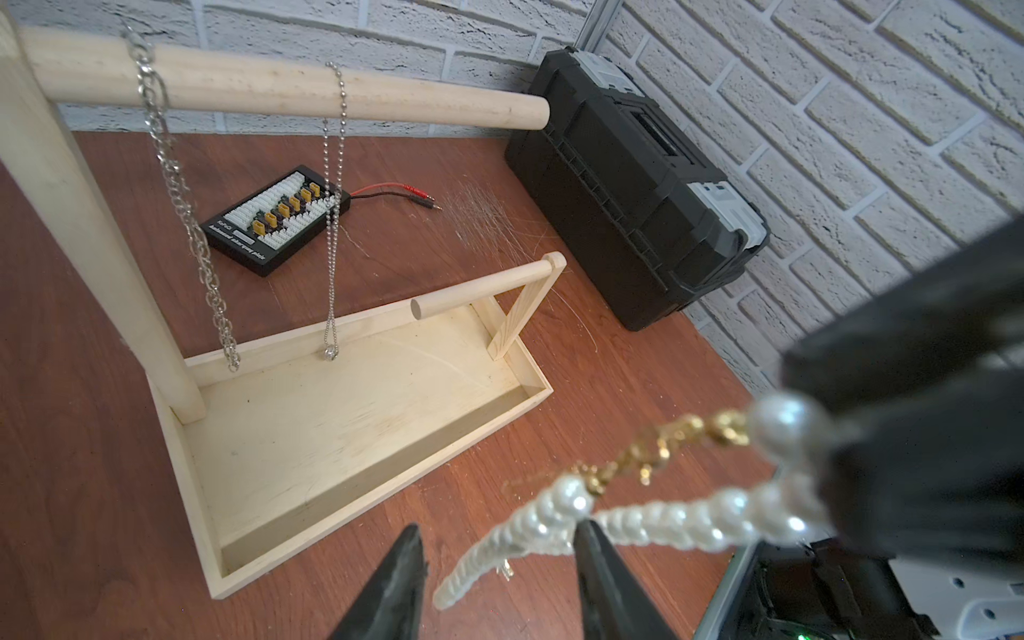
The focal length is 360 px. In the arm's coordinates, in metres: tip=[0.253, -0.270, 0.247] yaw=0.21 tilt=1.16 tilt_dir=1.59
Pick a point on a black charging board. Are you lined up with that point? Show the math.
Black charging board: at (236, 241)
Spot straight below the gripper: (504, 533)
Gap right in the picture ≈ -0.188 m
Gap up in the picture ≈ 0.257 m
Picture right, in the arm's axes = (cos(yaw), sin(yaw)) = (cos(0.21), sin(0.21)) = (0.978, 0.208)
Picture up, in the arm's axes = (-sin(yaw), cos(yaw)) = (-0.208, 0.978)
Move = gap right · picture right + gap up · picture up = -0.188 · (0.978, 0.208) + 0.257 · (-0.208, 0.978) = (-0.237, 0.212) m
New position = tip + move = (0.253, -0.270) + (-0.237, 0.212) = (0.016, -0.058) m
Length of the move = √((-0.237)² + 0.212²) = 0.318 m
Lined up (within 0.02 m)? 0.318 ≥ 0.02, so no
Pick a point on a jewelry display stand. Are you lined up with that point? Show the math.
Jewelry display stand: at (286, 461)
Spot straight below the gripper: (504, 533)
Gap right in the picture ≈ -0.087 m
Gap up in the picture ≈ 0.078 m
Picture right, in the arm's axes = (cos(yaw), sin(yaw)) = (cos(0.21), sin(0.21)) = (0.978, 0.208)
Picture up, in the arm's axes = (-sin(yaw), cos(yaw)) = (-0.208, 0.978)
Move = gap right · picture right + gap up · picture up = -0.087 · (0.978, 0.208) + 0.078 · (-0.208, 0.978) = (-0.101, 0.058) m
New position = tip + move = (0.253, -0.270) + (-0.101, 0.058) = (0.152, -0.212) m
Length of the move = √((-0.101)² + 0.058²) = 0.116 m
Lined up (within 0.02 m)? 0.116 ≥ 0.02, so no
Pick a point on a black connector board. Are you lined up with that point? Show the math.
Black connector board: at (268, 225)
Spot straight below the gripper: (504, 533)
Gap right in the picture ≈ -0.173 m
Gap up in the picture ≈ 0.291 m
Picture right, in the arm's axes = (cos(yaw), sin(yaw)) = (cos(0.21), sin(0.21)) = (0.978, 0.208)
Picture up, in the arm's axes = (-sin(yaw), cos(yaw)) = (-0.208, 0.978)
Move = gap right · picture right + gap up · picture up = -0.173 · (0.978, 0.208) + 0.291 · (-0.208, 0.978) = (-0.230, 0.249) m
New position = tip + move = (0.253, -0.270) + (-0.230, 0.249) = (0.023, -0.021) m
Length of the move = √((-0.230)² + 0.249²) = 0.339 m
Lined up (within 0.02 m)? 0.339 ≥ 0.02, so no
